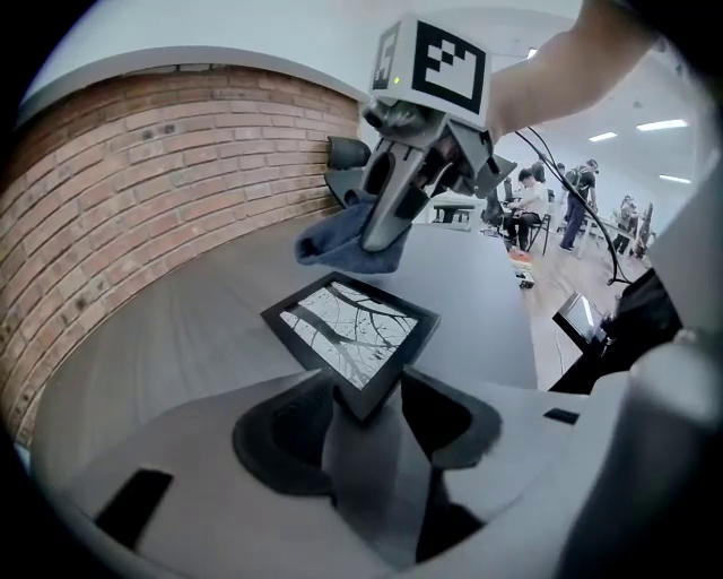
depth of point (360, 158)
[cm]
Somewhere near 85.4 cm.

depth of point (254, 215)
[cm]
Somewhere near 57.7 cm.

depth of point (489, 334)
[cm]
Somewhere near 14.1 cm.

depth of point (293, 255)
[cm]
Somewhere near 34.1 cm.

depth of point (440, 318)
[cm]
Somewhere near 16.1 cm.

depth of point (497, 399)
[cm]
Somewhere near 9.2 cm.

